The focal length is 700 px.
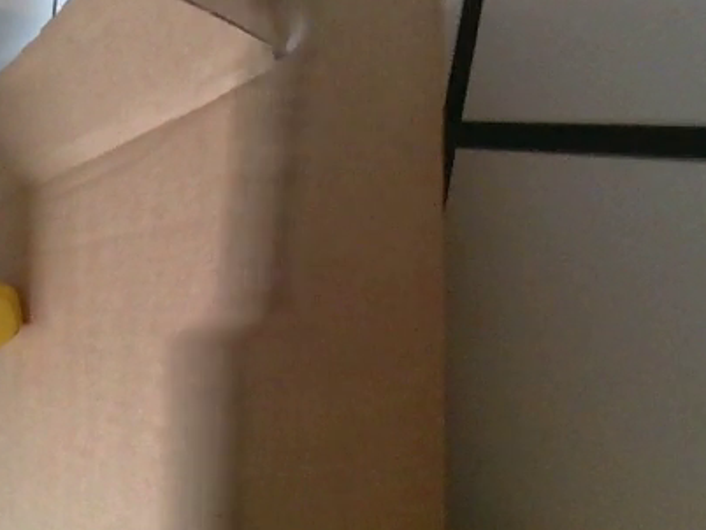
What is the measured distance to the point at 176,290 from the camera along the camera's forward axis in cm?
16.4

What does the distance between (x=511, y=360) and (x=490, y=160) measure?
0.029 m

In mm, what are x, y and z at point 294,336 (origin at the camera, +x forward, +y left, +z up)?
(86, 7, -9)

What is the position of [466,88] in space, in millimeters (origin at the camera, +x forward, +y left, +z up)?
(108, -17, 26)

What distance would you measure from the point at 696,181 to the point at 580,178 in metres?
0.014

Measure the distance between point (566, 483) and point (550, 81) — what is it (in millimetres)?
53

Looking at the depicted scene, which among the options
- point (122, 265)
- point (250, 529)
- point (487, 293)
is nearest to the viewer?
point (250, 529)

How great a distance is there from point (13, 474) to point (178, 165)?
17.0cm

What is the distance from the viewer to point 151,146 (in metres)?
0.178

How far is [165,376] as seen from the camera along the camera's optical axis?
16.7 cm

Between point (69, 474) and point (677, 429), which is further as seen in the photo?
point (69, 474)

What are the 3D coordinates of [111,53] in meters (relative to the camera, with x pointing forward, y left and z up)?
(0.179, 0.063, 0.055)

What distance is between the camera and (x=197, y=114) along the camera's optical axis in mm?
159

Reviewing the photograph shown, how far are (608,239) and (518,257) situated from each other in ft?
0.042

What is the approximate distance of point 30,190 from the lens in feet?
0.841

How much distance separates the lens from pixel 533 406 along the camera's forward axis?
9.6 centimetres

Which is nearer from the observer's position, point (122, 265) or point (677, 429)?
point (677, 429)

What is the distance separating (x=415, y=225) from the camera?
0.324ft

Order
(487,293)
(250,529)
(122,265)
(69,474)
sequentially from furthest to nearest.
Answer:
(69,474), (122,265), (487,293), (250,529)

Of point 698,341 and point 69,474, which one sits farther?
point 69,474

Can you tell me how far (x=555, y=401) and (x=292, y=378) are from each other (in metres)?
0.035

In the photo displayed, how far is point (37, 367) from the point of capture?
240 mm

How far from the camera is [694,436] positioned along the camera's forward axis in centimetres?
8.1
